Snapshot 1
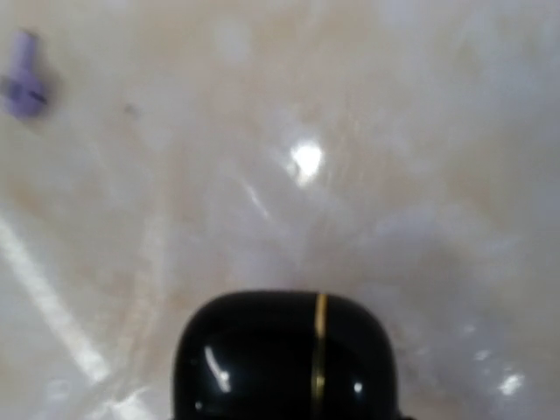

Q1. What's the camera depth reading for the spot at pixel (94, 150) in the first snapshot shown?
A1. Roughly 13.1 centimetres.

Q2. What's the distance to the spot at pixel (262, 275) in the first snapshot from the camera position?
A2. I'd say 12.5 centimetres.

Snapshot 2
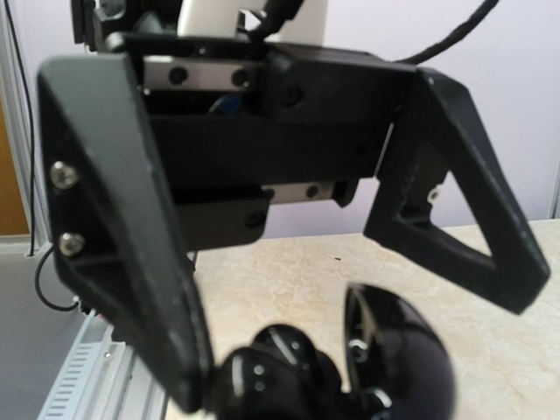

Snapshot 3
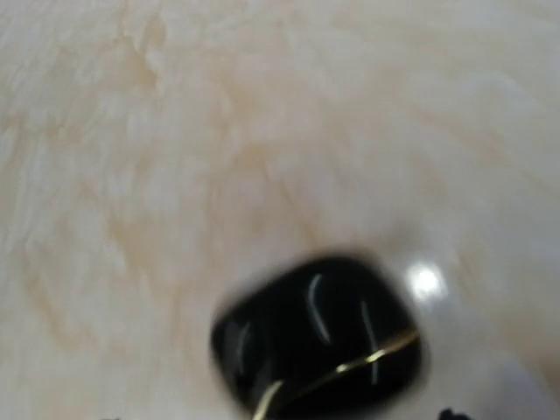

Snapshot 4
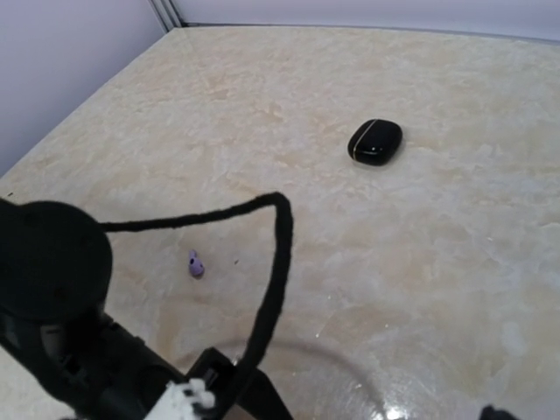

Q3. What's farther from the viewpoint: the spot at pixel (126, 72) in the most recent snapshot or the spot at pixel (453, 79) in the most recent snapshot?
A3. Farther: the spot at pixel (126, 72) in the most recent snapshot

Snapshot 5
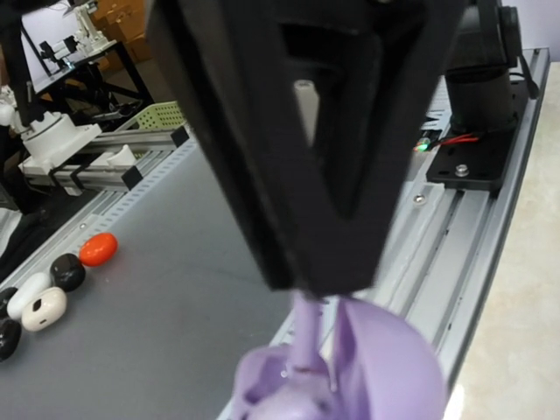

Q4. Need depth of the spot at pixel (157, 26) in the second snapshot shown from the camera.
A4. About 19.4 centimetres.

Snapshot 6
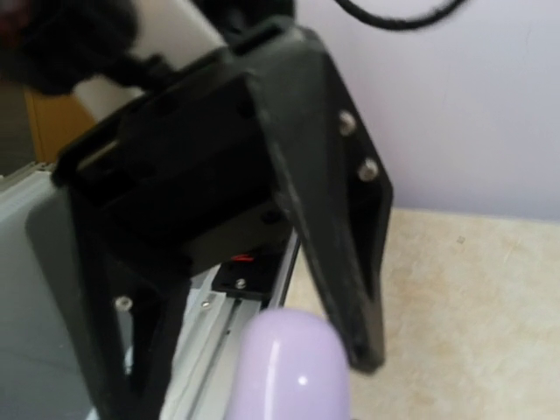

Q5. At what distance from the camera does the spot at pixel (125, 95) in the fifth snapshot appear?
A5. 358.5 centimetres, roughly.

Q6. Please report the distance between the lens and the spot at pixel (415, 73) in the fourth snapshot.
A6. Depth: 50.3 centimetres.

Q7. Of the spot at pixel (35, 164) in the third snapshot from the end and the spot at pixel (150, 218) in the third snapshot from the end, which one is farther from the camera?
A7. That would be the spot at pixel (35, 164) in the third snapshot from the end.

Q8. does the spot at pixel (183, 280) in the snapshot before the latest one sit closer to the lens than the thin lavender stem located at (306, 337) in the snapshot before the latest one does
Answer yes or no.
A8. No.

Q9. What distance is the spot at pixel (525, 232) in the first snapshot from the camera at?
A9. About 11.9 centimetres.

